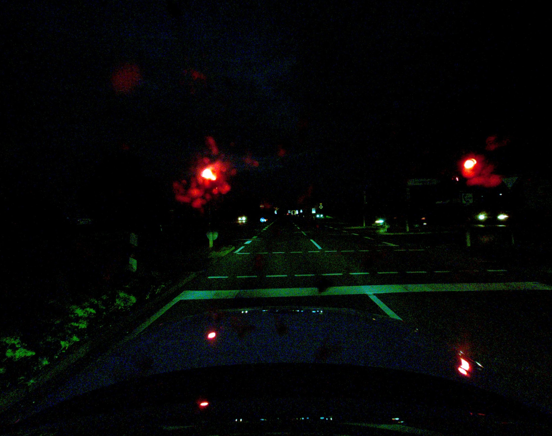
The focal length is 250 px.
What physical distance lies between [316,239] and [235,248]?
16.8 ft

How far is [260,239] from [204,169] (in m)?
6.06

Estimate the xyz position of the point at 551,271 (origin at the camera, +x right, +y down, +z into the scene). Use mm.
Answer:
(6644, 1288, 5937)

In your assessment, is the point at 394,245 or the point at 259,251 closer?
the point at 259,251

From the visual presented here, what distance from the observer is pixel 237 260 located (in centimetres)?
827

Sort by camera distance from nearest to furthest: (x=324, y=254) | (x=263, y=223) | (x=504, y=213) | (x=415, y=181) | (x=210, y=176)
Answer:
(x=324, y=254), (x=210, y=176), (x=415, y=181), (x=504, y=213), (x=263, y=223)

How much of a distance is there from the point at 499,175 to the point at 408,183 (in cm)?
726

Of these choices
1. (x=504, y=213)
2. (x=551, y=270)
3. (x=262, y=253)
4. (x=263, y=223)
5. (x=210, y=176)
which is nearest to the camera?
(x=551, y=270)

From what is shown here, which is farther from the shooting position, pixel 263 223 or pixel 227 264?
pixel 263 223

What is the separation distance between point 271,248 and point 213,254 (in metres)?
2.67

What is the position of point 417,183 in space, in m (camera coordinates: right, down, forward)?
(10.07, -2.40, 17.45)

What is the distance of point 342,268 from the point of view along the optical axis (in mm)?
6863

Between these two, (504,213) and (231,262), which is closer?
(231,262)

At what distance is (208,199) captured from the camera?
426 inches

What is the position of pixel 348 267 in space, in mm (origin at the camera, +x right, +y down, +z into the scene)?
(2005, 1367, 6917)

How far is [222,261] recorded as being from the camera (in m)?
8.28

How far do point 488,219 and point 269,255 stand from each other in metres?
25.4

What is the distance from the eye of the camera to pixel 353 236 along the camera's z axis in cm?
1636

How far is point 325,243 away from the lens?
12.6 m

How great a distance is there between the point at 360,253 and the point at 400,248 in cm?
237

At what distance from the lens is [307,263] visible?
751cm

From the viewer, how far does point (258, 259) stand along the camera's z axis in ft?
27.3

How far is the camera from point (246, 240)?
1524cm
